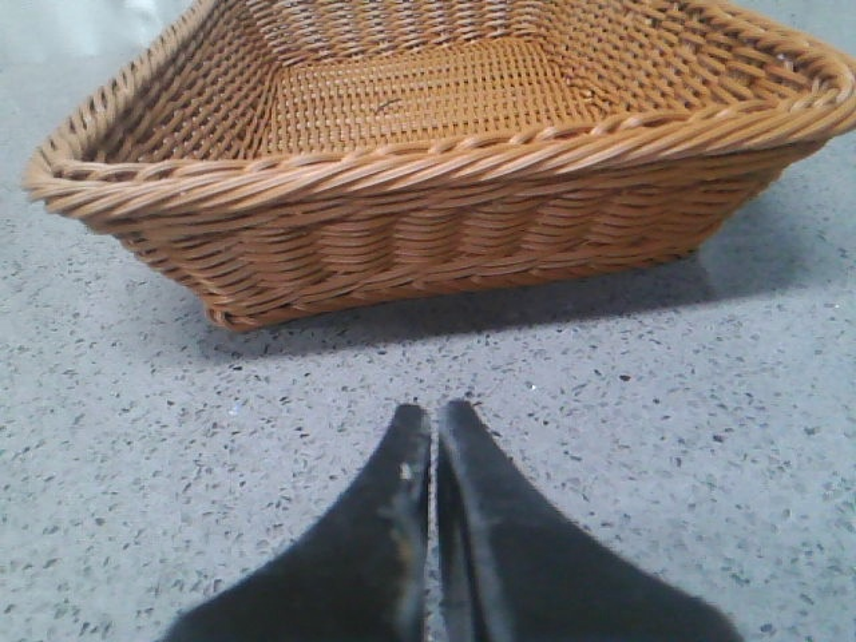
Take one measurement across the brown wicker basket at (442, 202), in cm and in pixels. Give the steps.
Actual span ~ 20.9 cm
Opposite edges: (28, 165), (789, 165)
Apparent span = 789 - 28 = 761 px
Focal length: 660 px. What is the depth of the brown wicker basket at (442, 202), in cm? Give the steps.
Distance = focal length * actual span / apparent span = 660 * 20.9 / 761 = 18.1 cm
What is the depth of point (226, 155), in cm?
29.3
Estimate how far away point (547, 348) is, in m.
0.207
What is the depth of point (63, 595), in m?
0.153
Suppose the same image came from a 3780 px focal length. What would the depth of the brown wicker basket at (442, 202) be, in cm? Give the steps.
Distance = focal length * actual span / apparent span = 3780 * 20.9 / 761 = 103.8 cm
